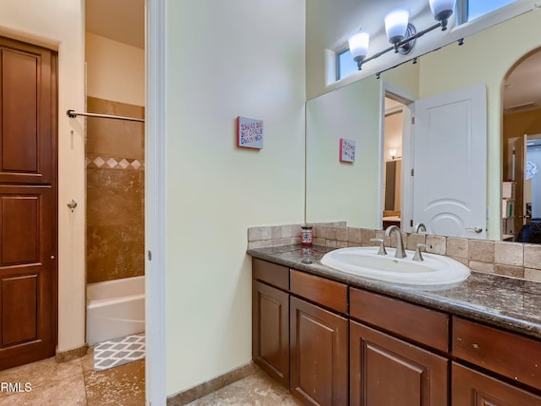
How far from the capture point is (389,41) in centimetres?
170

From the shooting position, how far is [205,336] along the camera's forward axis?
165cm

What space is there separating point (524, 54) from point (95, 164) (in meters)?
3.20

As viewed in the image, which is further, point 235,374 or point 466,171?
point 235,374

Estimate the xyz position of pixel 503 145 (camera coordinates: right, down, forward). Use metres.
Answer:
(1.12, -0.28, 1.33)

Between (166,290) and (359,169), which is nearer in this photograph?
(166,290)

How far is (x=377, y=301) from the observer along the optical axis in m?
1.12

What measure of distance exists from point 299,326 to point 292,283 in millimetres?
230

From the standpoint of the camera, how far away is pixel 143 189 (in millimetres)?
2905

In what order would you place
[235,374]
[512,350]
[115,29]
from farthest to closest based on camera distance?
[115,29] > [235,374] > [512,350]

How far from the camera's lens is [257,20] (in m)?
1.88

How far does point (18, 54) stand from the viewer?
1.85m

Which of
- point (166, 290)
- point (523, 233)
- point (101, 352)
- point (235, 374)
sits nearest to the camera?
point (523, 233)

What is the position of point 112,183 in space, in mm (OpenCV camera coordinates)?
(-1603, -193, 2730)

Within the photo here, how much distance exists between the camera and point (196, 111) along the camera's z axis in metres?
1.61

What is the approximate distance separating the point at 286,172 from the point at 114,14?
2150mm

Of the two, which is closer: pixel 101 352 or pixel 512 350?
pixel 512 350

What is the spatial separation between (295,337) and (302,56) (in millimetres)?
1995

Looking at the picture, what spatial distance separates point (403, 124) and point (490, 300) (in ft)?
3.72

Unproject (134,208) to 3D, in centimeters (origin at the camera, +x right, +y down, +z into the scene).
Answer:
(-144, 6, 285)

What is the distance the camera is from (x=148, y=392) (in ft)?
4.77

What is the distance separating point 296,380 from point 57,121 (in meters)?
2.36

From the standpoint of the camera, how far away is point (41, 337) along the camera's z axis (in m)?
1.94
